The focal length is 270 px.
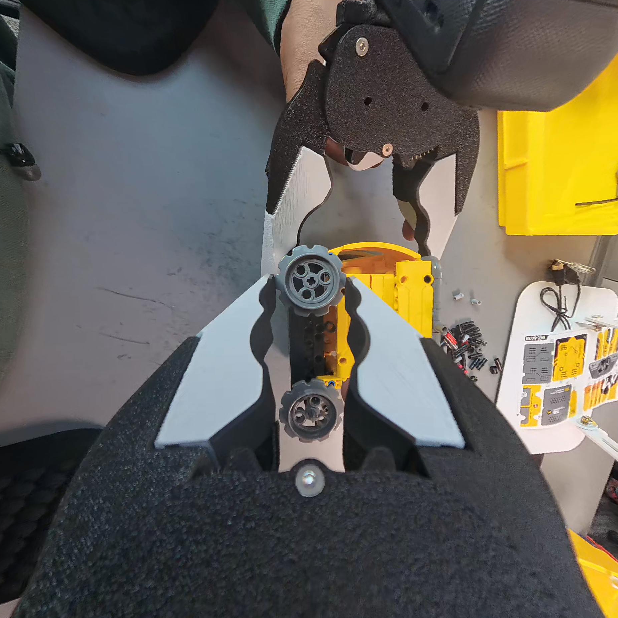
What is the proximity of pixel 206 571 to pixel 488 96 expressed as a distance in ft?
0.374

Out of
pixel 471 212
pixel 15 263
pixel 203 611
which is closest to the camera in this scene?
pixel 203 611

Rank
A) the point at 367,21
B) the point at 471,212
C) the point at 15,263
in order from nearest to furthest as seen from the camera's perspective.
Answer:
the point at 367,21
the point at 15,263
the point at 471,212

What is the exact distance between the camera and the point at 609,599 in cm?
31.7

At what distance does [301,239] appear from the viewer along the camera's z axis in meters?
0.248

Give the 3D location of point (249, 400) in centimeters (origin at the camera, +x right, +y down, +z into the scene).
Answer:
(-1.6, 2.4, 7.2)

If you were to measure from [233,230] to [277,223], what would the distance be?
0.088 metres

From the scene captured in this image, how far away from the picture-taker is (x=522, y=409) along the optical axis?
0.338 meters

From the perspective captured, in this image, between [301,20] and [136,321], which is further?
[136,321]

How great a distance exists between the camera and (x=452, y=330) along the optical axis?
0.299 meters

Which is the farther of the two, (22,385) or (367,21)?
(22,385)

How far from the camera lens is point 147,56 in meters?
0.191

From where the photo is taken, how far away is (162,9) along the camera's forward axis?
18.3 centimetres

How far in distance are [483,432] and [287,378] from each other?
21.7 centimetres

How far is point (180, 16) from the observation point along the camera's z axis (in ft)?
0.616

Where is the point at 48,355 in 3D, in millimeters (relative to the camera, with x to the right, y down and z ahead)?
(-208, 37, 219)

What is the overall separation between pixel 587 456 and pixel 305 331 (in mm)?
501

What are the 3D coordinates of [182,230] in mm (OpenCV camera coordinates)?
(-105, -65, 225)

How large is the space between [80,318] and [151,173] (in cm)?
12.9

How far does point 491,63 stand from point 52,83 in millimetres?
277

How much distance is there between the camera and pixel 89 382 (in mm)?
229

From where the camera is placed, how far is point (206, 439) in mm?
63

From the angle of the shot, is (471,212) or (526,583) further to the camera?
(471,212)
